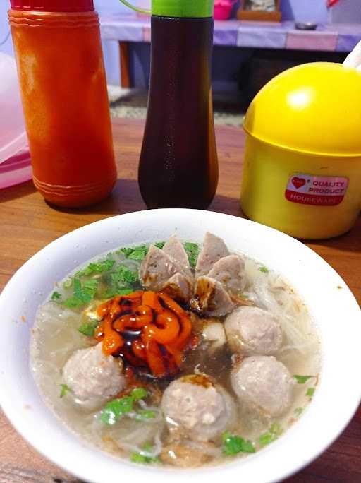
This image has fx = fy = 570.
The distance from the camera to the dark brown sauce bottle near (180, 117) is 19.0 inches.
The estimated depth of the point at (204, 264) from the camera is 17.6 inches.
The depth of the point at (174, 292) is 16.4 inches.
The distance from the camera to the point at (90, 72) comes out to 19.5 inches.
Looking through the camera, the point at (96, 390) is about 14.3 inches away.
